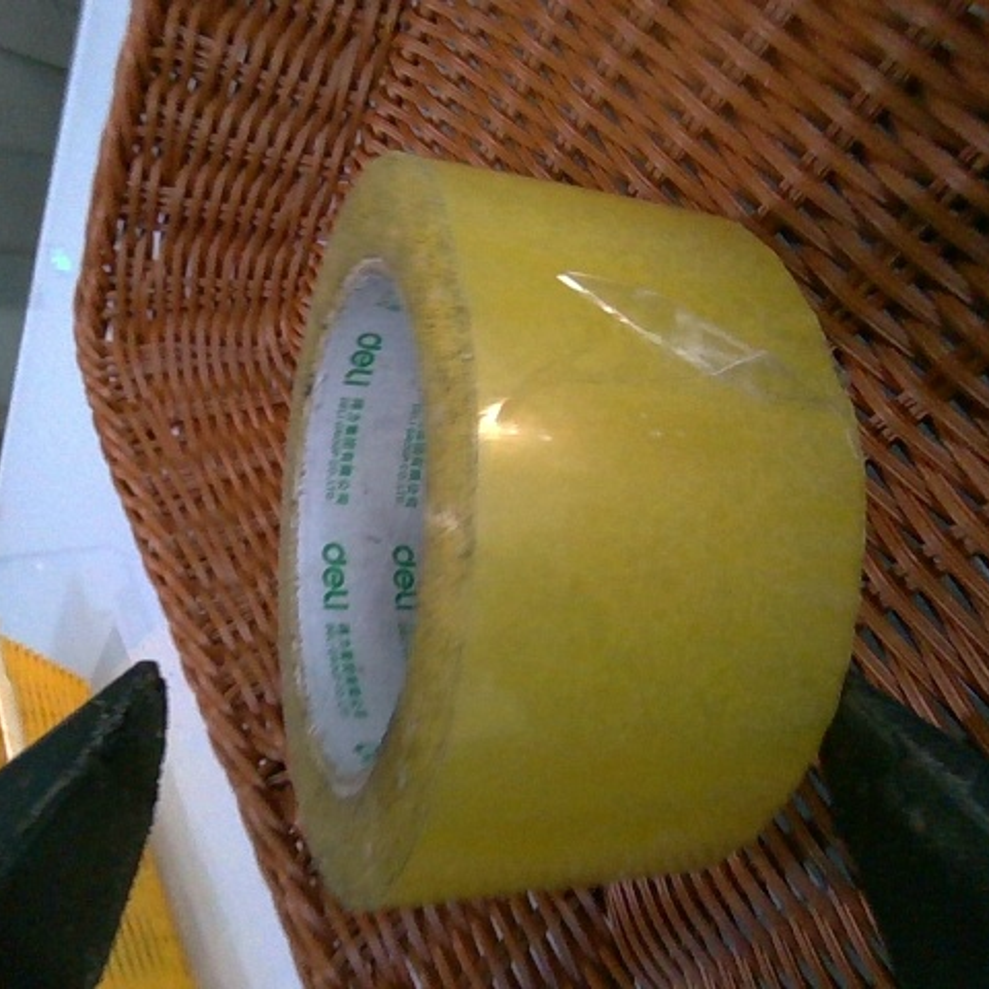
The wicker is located 4.1 in from the end effector's fingertips.
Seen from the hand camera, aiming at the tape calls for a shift up.
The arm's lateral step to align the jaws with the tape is 0.3 in to the right.
